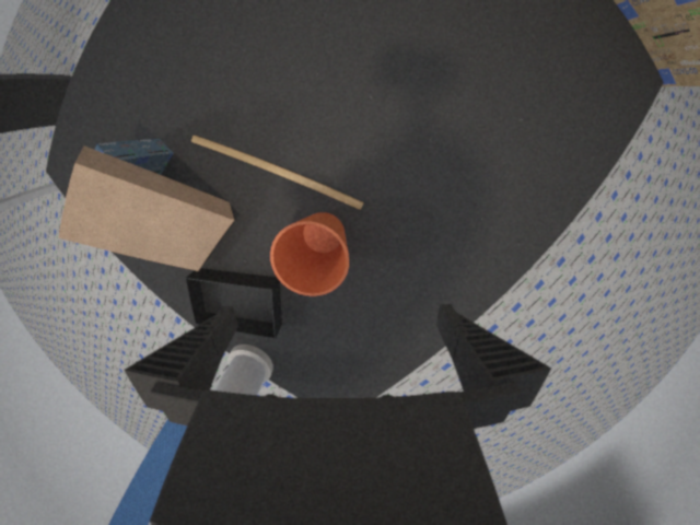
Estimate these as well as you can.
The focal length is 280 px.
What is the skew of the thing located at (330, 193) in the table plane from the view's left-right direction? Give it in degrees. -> 24
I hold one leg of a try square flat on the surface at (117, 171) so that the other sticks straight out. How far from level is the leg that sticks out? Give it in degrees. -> 0
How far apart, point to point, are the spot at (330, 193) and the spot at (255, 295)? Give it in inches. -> 8.3
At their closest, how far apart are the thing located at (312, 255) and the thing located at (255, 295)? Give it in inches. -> 2.5
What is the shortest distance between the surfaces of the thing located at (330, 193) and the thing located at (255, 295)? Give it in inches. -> 5.8
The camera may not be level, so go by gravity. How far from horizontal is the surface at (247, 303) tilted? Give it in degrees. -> 0
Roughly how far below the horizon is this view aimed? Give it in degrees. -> 67
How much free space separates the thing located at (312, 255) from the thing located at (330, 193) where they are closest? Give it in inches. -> 0.9
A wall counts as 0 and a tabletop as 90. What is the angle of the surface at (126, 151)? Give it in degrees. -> 0
